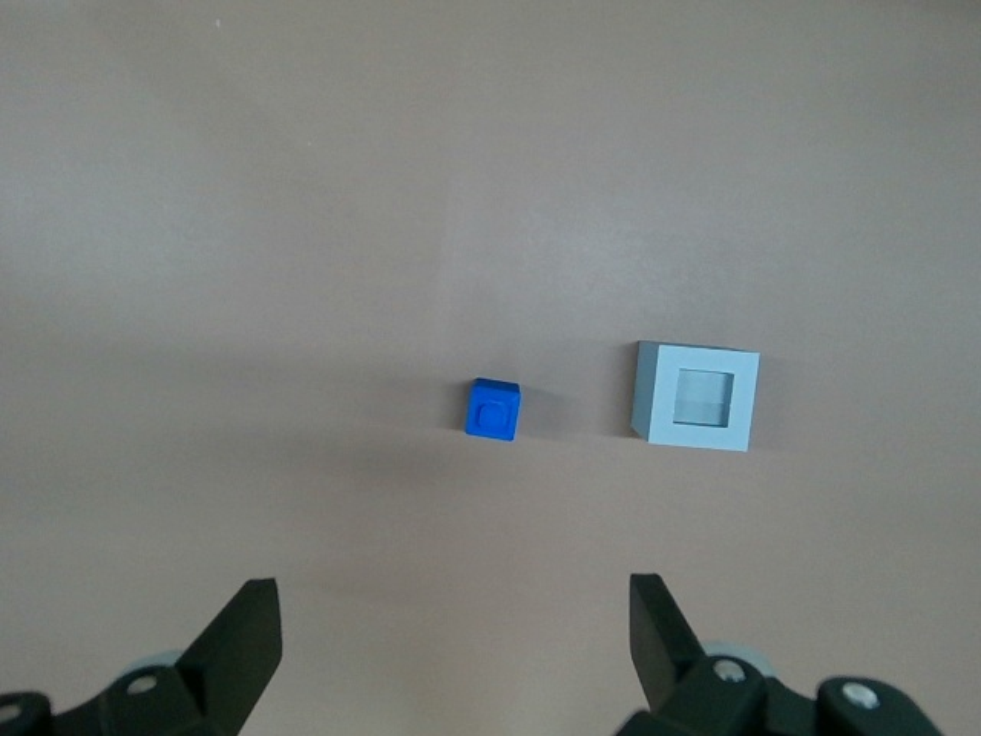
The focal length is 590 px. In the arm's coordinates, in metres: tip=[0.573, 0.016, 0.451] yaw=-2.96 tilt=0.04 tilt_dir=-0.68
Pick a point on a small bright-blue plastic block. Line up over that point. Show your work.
Small bright-blue plastic block: pixel (495, 399)
Spot straight below the gripper: (503, 377)
Offset right in the image: about -0.005 m
Offset up in the image: about -0.011 m
Image right, in the arm's axes = (cos(yaw), sin(yaw)) = (cos(-2.96), sin(-2.96)) = (-0.984, -0.181)
Image up, in the arm's axes = (-sin(yaw), cos(yaw)) = (0.181, -0.984)
Move = offset right * image right + offset up * image up = -0.005 * (-0.984, -0.181) + (-0.011) * (0.181, -0.984) = (0.003, 0.012) m
Goal = tip + move = (0.573, 0.016) + (0.003, 0.012) = (0.576, 0.028) m
Distance to move = sqrt(0.003^2 + 0.012^2) = 0.012 m
Already lined up (within 0.02 m)? 0.012 < 0.02, so yes
